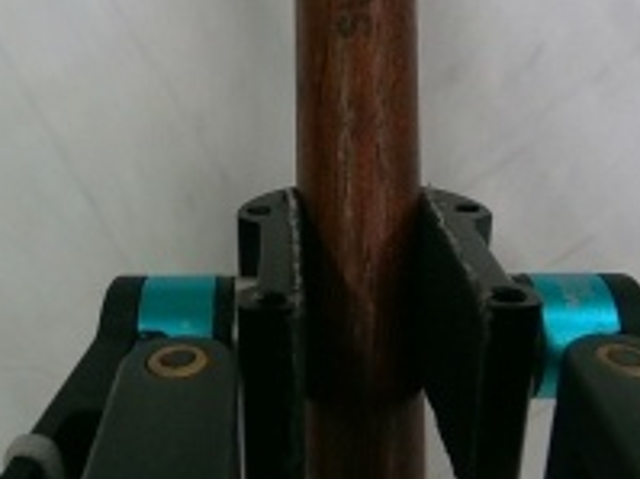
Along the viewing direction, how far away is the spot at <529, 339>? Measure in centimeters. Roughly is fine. ~7 cm
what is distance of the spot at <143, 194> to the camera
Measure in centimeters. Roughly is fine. ~13 cm
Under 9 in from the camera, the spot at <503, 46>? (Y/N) Y
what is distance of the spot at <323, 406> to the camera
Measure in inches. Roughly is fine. ~3 in
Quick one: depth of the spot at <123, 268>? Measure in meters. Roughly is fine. ~0.13 m
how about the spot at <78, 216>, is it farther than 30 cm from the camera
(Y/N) N
